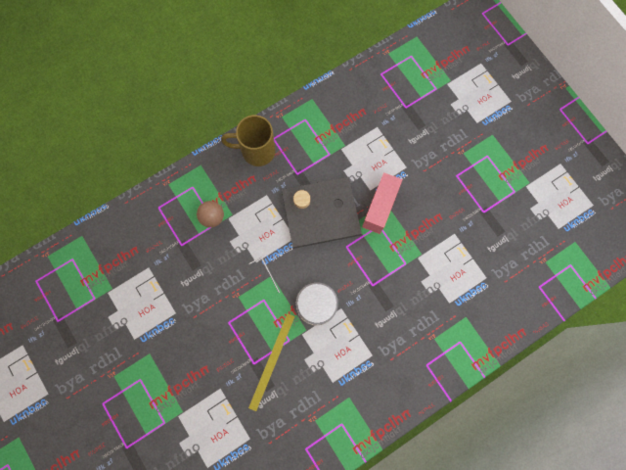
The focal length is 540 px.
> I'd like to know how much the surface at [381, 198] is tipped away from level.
0°
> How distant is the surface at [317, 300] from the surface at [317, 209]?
19.6cm
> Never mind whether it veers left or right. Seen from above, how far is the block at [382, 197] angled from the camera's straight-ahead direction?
19°
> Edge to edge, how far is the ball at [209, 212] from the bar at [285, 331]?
23.4cm
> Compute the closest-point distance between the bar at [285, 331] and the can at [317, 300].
0.9cm
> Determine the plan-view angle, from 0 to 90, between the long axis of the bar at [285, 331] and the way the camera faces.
19°
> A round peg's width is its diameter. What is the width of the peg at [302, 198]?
3.5cm
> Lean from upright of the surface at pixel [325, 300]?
90°
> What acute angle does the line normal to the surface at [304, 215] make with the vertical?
0°
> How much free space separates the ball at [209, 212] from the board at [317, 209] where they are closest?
12.8cm
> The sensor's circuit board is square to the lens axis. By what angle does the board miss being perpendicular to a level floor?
77°
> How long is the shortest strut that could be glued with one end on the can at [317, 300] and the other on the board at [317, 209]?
8.3cm
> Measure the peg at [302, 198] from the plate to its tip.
1.8cm
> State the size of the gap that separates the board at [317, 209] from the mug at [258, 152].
7.1cm
